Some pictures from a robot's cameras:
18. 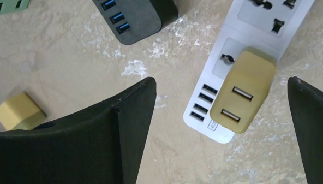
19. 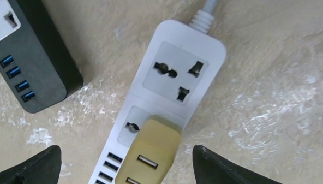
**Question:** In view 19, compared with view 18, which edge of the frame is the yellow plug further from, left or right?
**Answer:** right

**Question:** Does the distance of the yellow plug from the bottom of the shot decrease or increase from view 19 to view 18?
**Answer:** increase

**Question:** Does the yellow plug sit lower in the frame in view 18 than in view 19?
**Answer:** no

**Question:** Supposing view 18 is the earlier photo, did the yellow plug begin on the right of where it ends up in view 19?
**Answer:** yes

